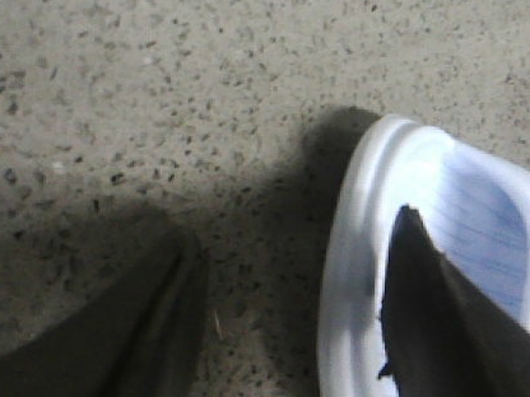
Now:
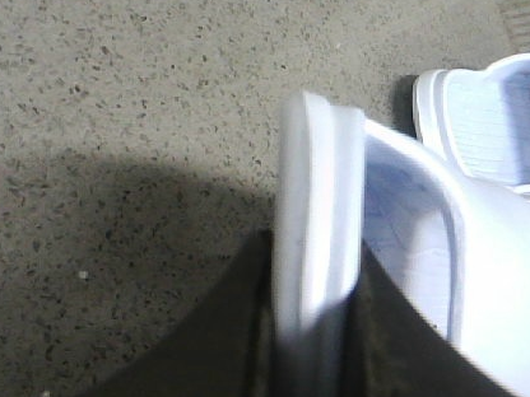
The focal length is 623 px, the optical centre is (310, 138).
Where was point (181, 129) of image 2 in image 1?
out of view
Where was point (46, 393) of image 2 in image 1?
out of view
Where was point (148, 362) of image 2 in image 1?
on the gripper
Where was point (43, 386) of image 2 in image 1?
out of view
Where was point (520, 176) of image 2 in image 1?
out of view
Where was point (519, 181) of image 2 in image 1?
out of view
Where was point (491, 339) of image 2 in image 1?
out of view
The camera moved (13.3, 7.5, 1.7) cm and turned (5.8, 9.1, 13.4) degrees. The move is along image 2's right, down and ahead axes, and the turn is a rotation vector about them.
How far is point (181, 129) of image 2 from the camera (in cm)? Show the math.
Match in image 1: out of view, so can't triangulate
Estimated depth ≈ 24.2 cm
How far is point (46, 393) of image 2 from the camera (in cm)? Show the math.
Match in image 1: out of view, so can't triangulate
Estimated depth ≈ 17.4 cm
